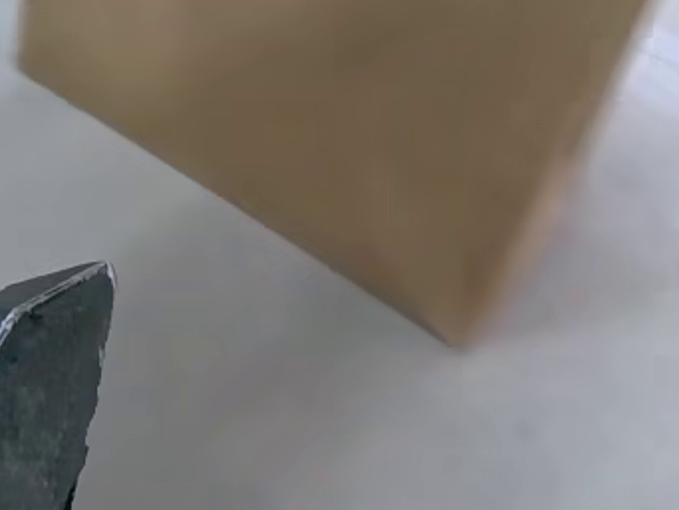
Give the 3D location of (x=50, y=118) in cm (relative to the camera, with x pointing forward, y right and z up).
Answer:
(27.0, -10.2, 4.8)

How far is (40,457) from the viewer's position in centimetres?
7.8

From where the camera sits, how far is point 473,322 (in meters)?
0.22

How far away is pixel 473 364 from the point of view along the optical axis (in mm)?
221

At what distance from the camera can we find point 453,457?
7.97 inches

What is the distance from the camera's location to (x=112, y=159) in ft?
0.85

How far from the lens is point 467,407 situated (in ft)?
0.70

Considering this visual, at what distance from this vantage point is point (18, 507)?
0.238 feet

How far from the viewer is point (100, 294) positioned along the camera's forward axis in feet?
0.32

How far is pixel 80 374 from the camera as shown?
0.09m

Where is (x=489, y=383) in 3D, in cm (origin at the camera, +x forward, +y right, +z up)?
(21.8, 4.1, -3.5)
